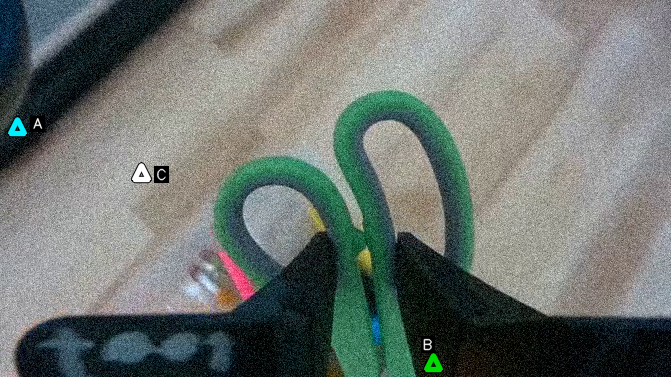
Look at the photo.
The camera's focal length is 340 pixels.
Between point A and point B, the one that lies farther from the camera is point A.
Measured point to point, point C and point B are 0.198 m apart.
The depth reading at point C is 0.206 m.
